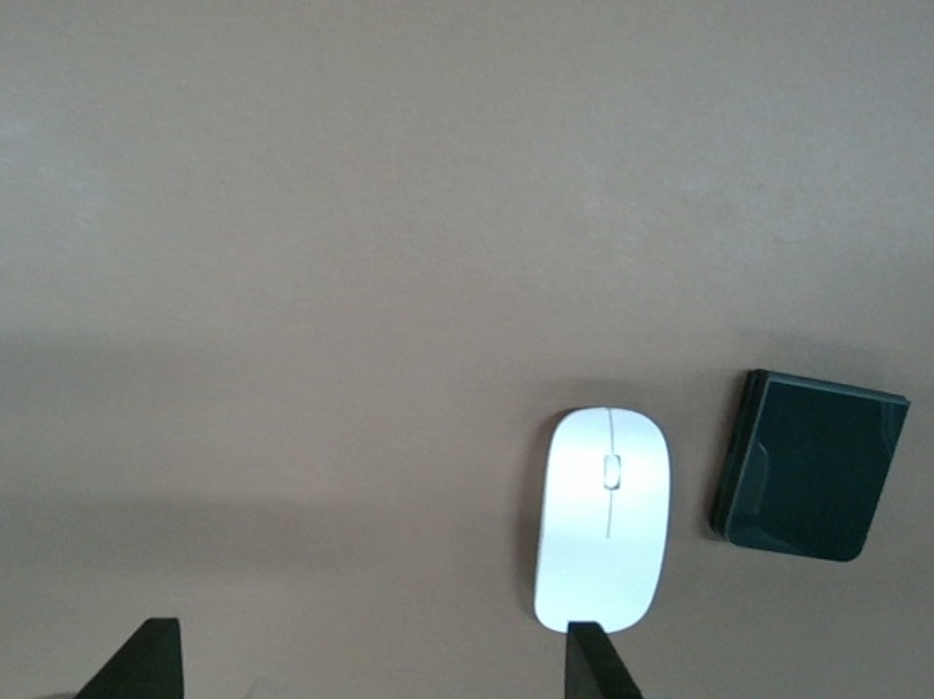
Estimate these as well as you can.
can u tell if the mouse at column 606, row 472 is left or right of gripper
right

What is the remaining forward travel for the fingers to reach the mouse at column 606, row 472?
roughly 0.129 m

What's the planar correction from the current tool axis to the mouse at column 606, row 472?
right 0.095 m; up 0.024 m

